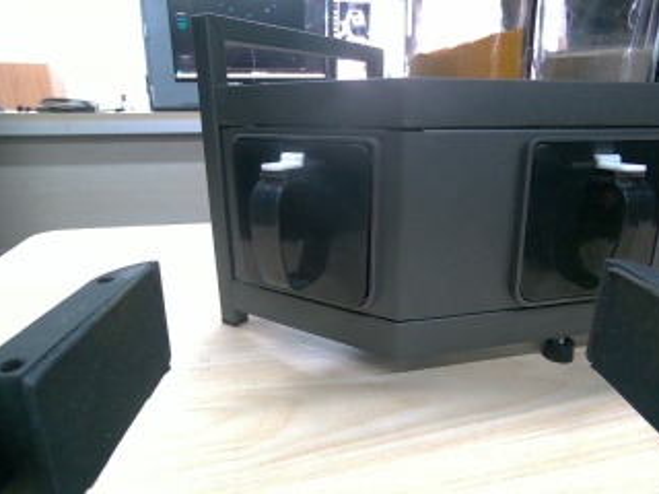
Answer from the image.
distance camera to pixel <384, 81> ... 17.8 centimetres
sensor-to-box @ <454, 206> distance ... 19.4 centimetres
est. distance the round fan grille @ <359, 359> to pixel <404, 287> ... not visible
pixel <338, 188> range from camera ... 19.8 centimetres
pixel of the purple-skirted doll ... not in frame
